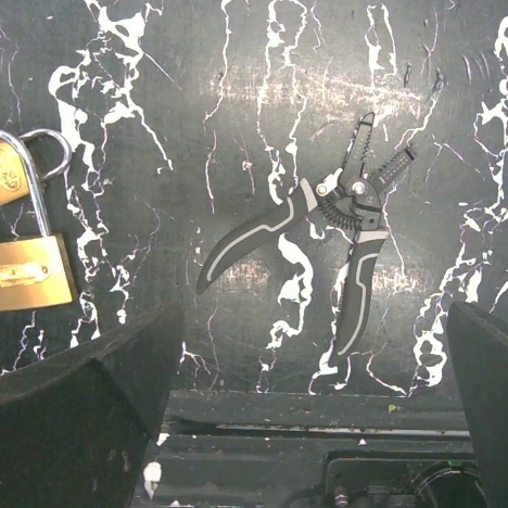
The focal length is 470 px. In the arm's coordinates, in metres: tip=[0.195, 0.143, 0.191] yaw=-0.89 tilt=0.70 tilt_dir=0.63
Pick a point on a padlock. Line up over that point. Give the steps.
Padlock: pixel (21, 268)
Going straight down, the gripper lands at: (302, 236)
Gap right in the picture ≈ -0.178 m
Gap up in the picture ≈ -0.017 m
Picture right, in the arm's axes = (cos(yaw), sin(yaw)) = (cos(-0.89), sin(-0.89)) = (0.629, -0.777)
Picture up, in the arm's axes = (-sin(yaw), cos(yaw)) = (0.777, 0.629)
Move = gap right * picture right + gap up * picture up = -0.178 * (0.629, -0.777) + (-0.017) * (0.777, 0.629) = (-0.125, 0.128) m
Goal = tip + move = (0.195, 0.143) + (-0.125, 0.128) = (0.070, 0.271) m
Length of the move = sqrt((-0.125)^2 + 0.128^2) = 0.179 m
Lined up before the move (within 0.02 m)? 0.179 >= 0.02, so no
